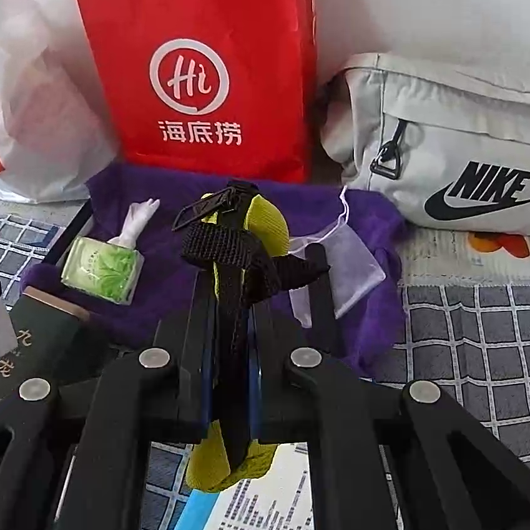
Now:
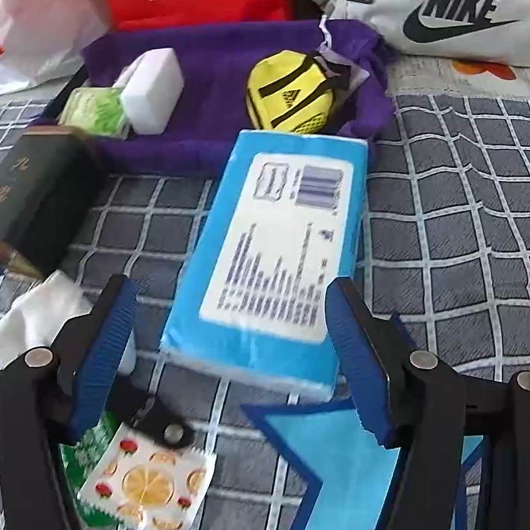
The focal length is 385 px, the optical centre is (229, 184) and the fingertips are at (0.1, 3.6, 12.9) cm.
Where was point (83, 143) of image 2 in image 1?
[86, 323]
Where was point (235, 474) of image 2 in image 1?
out of view
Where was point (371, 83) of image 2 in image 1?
[384, 285]
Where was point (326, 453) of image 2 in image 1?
out of view
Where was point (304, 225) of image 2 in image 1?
[300, 473]
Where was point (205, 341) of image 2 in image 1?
out of view
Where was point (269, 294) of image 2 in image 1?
out of view
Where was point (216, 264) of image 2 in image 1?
[218, 499]
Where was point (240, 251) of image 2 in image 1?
[239, 491]
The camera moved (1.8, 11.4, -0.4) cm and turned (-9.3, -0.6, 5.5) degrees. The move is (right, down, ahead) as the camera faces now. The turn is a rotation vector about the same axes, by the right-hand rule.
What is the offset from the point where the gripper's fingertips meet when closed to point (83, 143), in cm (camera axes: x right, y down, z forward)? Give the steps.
Match in image 1: (86, 323)
Lens distortion: too large to triangulate
Depth ≈ 30.7 cm
Right of the camera ≈ -12.4 cm
Down from the camera ≈ -3.5 cm
From the fingertips = (right, down, depth) − fingertips = (-12.4, -3.5, 30.7) − (0.1, 3.6, 12.9) = (-12.5, -7.1, 17.8) cm
Between the fingers? no
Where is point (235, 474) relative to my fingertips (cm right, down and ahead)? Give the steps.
Match in image 1: out of view, so can't triangulate
Depth ≈ 17.2 cm
Right of the camera ≈ 0.3 cm
Down from the camera ≈ 16.3 cm
From the fingertips = (right, down, depth) − fingertips = (0.3, 16.3, 17.2) − (0.1, 3.6, 12.9) = (0.2, 12.7, 4.3) cm
Between the fingers? no
